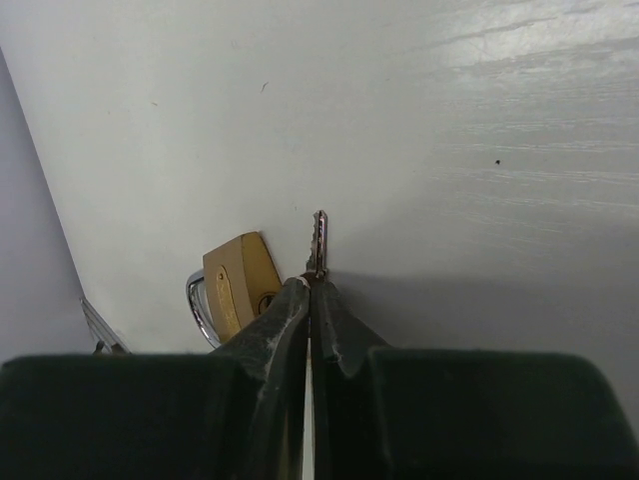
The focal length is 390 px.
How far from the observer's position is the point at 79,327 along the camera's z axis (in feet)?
2.371

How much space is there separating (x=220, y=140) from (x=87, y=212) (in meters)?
0.348

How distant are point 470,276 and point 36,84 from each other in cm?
53.9

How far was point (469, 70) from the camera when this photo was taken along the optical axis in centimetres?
9.1

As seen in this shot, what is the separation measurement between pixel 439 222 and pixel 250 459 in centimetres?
8.4

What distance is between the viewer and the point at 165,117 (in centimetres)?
22.0

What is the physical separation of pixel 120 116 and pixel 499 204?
10.49 inches

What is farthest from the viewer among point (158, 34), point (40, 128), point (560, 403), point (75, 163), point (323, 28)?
point (40, 128)

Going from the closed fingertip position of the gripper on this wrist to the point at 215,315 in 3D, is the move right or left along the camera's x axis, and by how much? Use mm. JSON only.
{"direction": "left", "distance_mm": 50}

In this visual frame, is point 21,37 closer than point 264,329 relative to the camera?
No

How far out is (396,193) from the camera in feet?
0.384

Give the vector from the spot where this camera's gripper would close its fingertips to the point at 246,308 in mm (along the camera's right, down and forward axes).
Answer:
(-29, 13, 25)

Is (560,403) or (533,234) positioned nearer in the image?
(560,403)

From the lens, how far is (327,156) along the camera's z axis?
0.134 metres

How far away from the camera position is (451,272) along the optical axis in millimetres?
111

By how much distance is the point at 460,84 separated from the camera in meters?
0.093

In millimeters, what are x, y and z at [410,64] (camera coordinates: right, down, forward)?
(24, -45, 101)

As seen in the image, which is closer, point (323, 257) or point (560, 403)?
point (560, 403)

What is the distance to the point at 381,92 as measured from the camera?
0.361ft

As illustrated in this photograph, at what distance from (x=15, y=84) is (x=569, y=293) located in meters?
0.712

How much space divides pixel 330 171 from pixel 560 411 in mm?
112

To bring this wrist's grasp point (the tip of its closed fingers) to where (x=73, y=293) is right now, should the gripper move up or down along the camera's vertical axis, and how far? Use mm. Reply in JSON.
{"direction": "down", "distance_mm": 84}

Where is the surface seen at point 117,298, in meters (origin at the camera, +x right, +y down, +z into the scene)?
(-0.242, 0.074, 0.472)

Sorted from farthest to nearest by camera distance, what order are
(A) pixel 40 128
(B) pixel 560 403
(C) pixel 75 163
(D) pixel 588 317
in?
(A) pixel 40 128 > (C) pixel 75 163 > (D) pixel 588 317 > (B) pixel 560 403

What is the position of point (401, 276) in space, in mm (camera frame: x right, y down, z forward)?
(27, 13, 125)

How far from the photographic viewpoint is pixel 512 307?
10.1 centimetres

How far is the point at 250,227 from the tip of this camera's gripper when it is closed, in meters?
0.052
